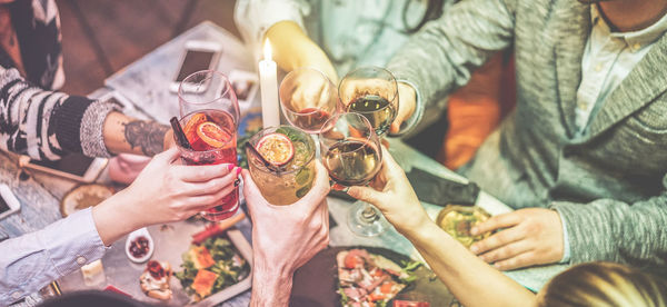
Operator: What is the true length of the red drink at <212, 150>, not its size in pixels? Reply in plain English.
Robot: Approximately 0.135 m.
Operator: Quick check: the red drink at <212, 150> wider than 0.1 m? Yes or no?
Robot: no
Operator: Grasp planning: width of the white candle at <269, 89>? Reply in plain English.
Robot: Roughly 0.020 m.
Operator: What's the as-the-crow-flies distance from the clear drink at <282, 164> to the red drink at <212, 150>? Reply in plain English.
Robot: Estimated: 0.085 m.
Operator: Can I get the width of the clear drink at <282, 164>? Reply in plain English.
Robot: Probably around 0.091 m.
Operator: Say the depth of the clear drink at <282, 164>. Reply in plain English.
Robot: Somewhere near 0.638 m.
